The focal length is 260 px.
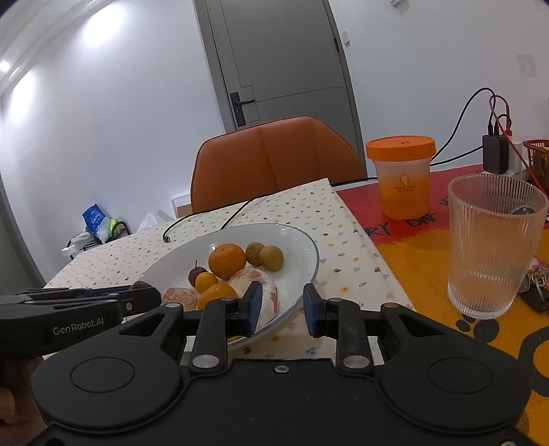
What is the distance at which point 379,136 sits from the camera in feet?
4.449

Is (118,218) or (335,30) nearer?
(335,30)

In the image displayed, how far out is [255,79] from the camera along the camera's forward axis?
145.7cm

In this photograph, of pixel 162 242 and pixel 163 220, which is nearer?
pixel 162 242

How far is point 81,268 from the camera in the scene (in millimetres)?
450

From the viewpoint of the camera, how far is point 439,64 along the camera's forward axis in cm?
61.8

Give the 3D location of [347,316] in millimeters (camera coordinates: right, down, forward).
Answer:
(23, 31, 83)

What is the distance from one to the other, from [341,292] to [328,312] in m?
0.141

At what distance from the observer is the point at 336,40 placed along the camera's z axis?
1.360 m

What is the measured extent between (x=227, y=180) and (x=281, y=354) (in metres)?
0.540

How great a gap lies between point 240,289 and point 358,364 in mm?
191

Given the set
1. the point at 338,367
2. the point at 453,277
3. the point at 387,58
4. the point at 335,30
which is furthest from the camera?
the point at 335,30

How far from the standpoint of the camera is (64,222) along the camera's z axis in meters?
1.750

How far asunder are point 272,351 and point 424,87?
1.018m

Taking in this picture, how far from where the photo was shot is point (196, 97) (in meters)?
1.488

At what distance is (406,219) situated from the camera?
0.333m

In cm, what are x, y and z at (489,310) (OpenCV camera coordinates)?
(16.6, 6.7, 14.7)

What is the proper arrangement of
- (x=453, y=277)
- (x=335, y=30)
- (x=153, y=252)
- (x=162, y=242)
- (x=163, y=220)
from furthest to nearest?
(x=163, y=220), (x=335, y=30), (x=162, y=242), (x=153, y=252), (x=453, y=277)

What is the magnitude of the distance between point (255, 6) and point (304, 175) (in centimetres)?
144.9

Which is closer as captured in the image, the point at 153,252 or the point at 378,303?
the point at 378,303

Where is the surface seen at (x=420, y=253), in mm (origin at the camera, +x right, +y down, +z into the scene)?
(156, 30, 258)

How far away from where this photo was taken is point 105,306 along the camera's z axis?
0.388 feet

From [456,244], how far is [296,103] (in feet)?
5.262
